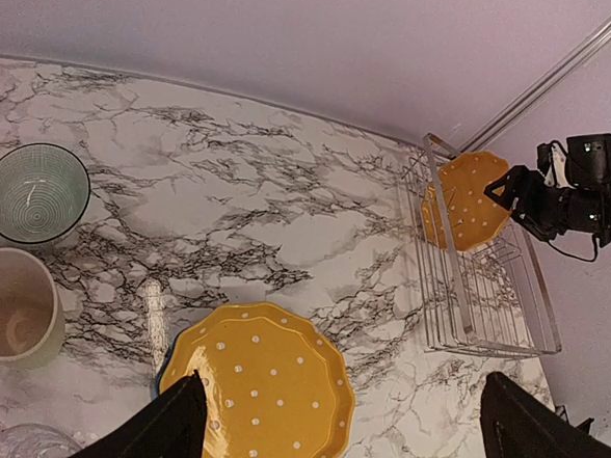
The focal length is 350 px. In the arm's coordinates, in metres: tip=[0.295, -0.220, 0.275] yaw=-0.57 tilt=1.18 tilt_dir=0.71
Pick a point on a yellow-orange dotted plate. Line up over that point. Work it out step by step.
Yellow-orange dotted plate: pixel (273, 375)
Where the gripper would land: (179, 418)
Offset right in the image ≈ 0.083 m
Offset up in the image ≈ 0.056 m
Image right, in the arm's axes = (cos(yaw), sin(yaw)) = (cos(-0.57), sin(-0.57)) = (0.842, -0.540)
Image up, in the arm's axes = (-sin(yaw), cos(yaw)) = (0.540, 0.842)
Move = offset right × image right + offset up × image up = 0.083 × (0.842, -0.540) + 0.056 × (0.540, 0.842) = (0.100, 0.002) m
New position = tip + move = (0.295, -0.220) + (0.100, 0.002) = (0.395, -0.218) m
Distance to move = √(0.100² + 0.002²) = 0.100 m
Lined up already (within 0.02 m)? 0.100 ≥ 0.02, so no
